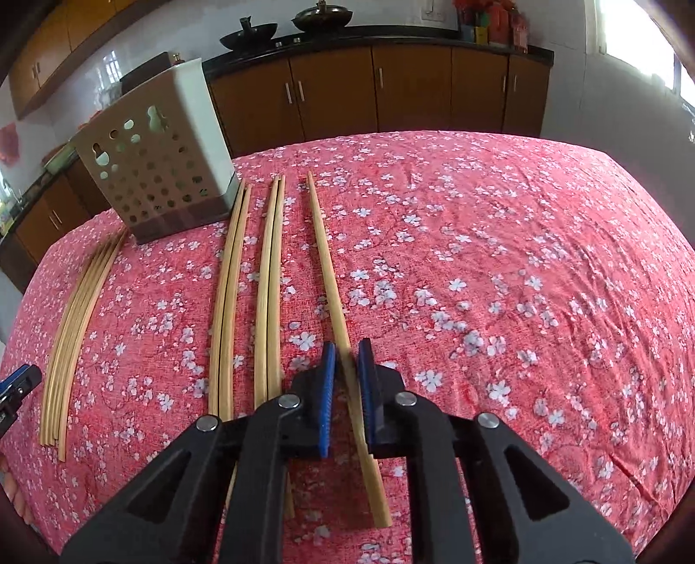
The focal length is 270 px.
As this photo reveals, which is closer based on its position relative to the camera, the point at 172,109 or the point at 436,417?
the point at 436,417

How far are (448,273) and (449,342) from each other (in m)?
0.05

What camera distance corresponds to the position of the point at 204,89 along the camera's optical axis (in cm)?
15.3

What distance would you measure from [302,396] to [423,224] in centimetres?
15.1

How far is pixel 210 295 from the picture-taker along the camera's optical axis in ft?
0.54

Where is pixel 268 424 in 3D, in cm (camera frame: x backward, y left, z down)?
(-6.5, 2.2, 4.0)

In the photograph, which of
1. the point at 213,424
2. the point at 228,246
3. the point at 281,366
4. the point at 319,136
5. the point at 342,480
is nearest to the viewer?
the point at 213,424

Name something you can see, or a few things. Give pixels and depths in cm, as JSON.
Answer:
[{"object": "perforated holder", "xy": [164, 173], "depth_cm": 17.2}]

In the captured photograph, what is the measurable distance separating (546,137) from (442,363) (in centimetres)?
197.0

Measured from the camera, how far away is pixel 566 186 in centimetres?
21.7

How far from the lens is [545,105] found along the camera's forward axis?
3.565ft

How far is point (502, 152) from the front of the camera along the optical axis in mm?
265

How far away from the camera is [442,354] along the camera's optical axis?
126mm

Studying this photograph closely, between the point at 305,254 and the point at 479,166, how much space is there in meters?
0.21

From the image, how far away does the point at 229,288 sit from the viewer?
0.16m

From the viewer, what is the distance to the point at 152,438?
104mm

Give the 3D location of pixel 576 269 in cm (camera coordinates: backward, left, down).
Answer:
(-14.5, -17.1, -1.0)

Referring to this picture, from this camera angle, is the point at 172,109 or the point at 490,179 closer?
the point at 172,109
